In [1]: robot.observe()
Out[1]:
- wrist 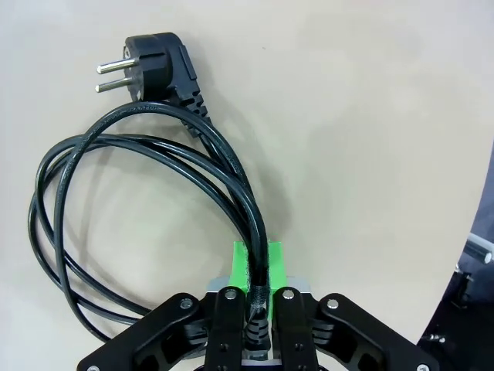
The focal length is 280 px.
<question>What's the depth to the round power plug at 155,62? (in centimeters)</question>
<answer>12.0 centimetres</answer>
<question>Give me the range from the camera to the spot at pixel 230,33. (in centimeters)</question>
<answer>14.2 centimetres</answer>
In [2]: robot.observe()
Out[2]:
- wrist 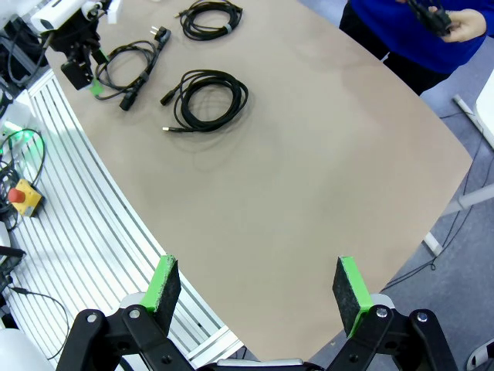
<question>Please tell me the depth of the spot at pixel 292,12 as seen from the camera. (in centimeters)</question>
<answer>58.3 centimetres</answer>
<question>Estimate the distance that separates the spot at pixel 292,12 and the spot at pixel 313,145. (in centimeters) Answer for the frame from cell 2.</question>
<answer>36.7 centimetres</answer>
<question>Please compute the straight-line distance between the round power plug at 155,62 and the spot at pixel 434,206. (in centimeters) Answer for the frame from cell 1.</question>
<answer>19.3 centimetres</answer>
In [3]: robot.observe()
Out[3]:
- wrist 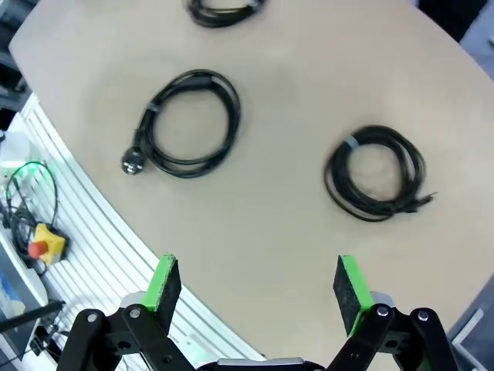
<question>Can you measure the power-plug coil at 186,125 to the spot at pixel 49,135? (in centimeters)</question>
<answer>50.8 centimetres</answer>
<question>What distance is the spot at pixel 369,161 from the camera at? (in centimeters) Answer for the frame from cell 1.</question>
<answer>15.7 centimetres</answer>
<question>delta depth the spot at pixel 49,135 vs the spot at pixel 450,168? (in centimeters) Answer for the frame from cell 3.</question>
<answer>28.3 centimetres</answer>
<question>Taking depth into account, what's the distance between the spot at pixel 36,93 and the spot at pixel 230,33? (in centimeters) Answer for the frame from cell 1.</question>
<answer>13.4 centimetres</answer>
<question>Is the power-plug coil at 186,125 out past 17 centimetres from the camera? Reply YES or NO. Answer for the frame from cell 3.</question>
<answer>YES</answer>
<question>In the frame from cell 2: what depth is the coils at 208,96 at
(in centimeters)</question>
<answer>52.3 centimetres</answer>
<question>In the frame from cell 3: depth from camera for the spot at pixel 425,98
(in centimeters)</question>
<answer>34.8 centimetres</answer>
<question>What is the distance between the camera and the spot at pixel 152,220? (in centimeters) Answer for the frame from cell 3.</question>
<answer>40.6 centimetres</answer>
